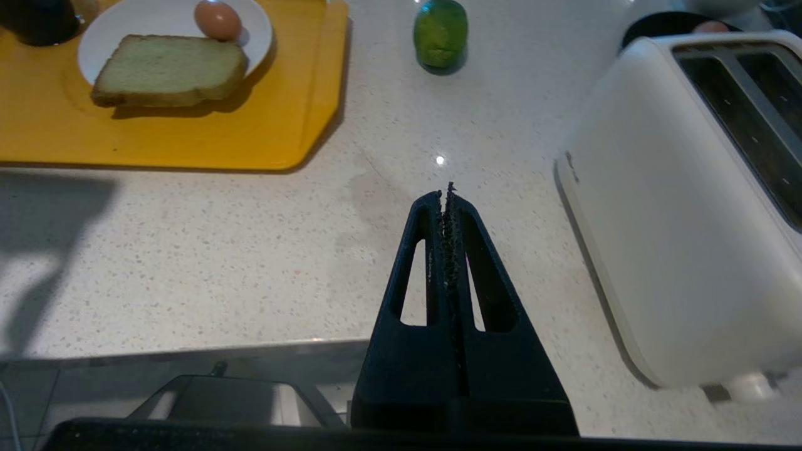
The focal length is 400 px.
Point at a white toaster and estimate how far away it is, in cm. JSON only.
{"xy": [682, 206], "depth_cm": 25.2}
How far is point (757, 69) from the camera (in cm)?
28.1
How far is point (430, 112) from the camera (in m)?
0.457
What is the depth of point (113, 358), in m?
0.317
